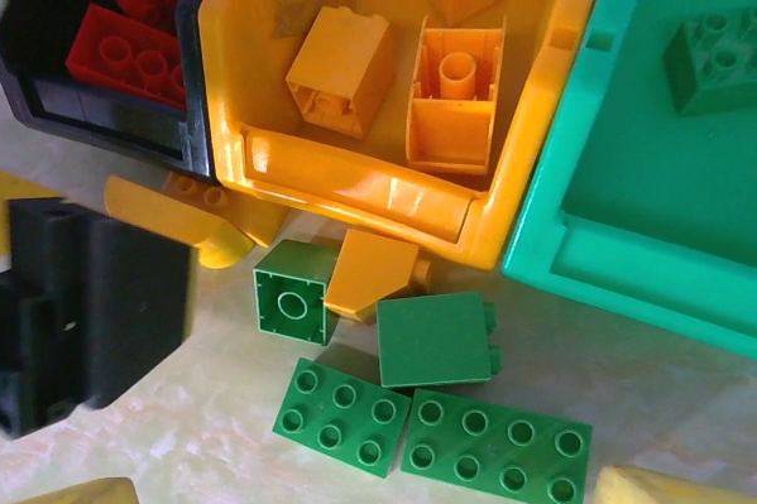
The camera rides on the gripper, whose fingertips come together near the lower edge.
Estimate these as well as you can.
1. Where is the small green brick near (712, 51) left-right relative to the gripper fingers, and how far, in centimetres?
right by 13.4 centimetres
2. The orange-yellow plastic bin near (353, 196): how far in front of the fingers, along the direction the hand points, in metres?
0.118 metres
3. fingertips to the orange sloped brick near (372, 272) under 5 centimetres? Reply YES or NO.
NO
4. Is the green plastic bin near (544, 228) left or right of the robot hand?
right
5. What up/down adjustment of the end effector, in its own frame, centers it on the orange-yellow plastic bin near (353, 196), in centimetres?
up by 3.1 centimetres
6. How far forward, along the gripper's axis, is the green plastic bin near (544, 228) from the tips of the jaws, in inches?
3.4 inches
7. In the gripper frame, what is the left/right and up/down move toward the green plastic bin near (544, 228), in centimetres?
right by 5.9 centimetres, then up by 2.8 centimetres
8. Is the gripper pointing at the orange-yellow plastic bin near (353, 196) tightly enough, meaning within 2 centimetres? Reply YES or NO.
NO
